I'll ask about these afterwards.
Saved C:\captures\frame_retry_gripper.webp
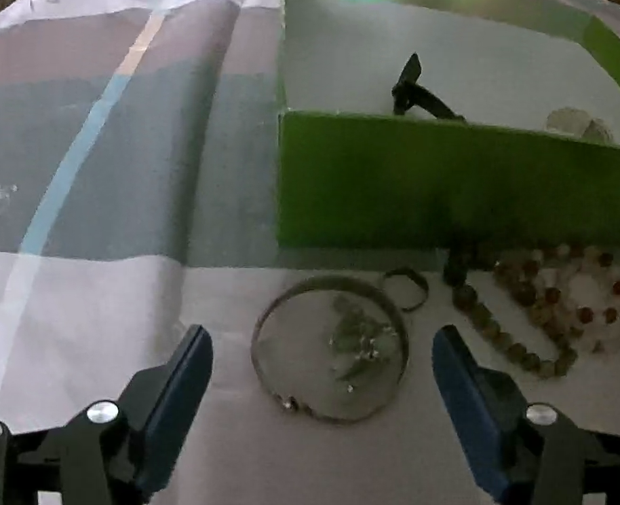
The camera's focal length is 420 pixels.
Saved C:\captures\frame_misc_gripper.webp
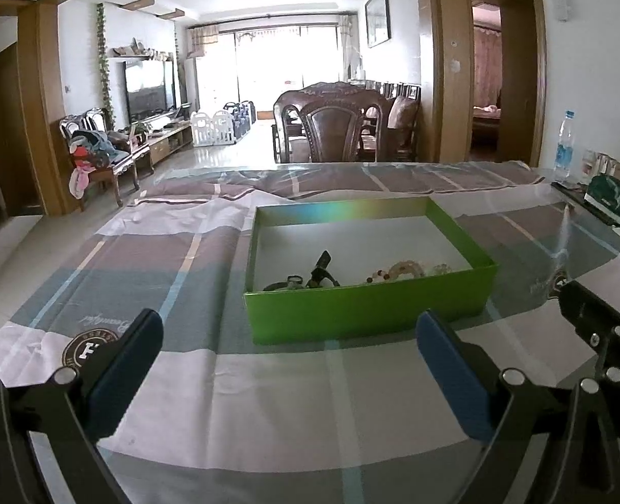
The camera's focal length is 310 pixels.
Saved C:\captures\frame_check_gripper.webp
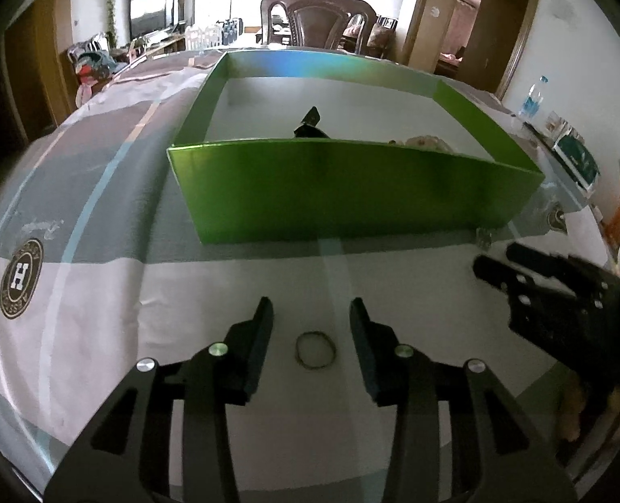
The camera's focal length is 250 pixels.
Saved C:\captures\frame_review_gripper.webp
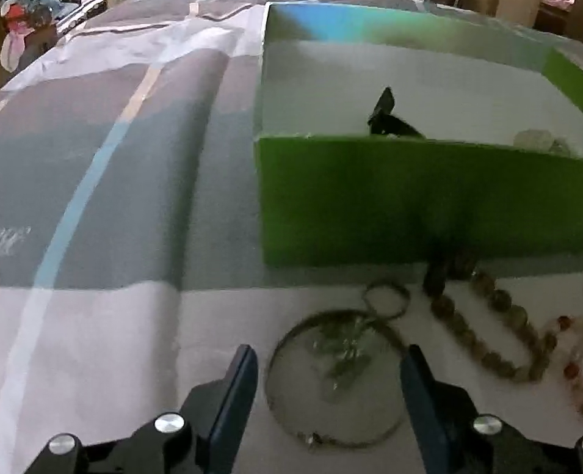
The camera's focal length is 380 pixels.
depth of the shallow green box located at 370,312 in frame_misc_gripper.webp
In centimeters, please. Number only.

31.5

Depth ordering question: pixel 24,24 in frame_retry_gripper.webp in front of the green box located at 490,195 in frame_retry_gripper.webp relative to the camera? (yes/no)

No.

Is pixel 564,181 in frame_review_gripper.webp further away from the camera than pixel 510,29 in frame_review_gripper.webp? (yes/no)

No.

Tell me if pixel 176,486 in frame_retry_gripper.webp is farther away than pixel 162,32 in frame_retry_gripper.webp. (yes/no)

No.

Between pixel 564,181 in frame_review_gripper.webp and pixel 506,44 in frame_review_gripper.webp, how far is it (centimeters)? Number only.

22.3

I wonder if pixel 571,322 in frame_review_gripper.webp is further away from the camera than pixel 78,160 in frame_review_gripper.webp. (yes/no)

No.

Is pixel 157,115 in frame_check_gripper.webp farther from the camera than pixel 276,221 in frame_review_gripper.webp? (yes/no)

Yes.

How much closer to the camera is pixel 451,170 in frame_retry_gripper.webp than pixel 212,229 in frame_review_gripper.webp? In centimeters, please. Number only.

4.8

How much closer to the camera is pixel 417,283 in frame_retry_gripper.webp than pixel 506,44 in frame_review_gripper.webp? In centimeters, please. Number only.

9.6

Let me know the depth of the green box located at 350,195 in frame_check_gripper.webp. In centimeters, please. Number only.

13.0

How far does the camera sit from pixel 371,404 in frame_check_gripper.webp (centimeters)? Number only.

11.0

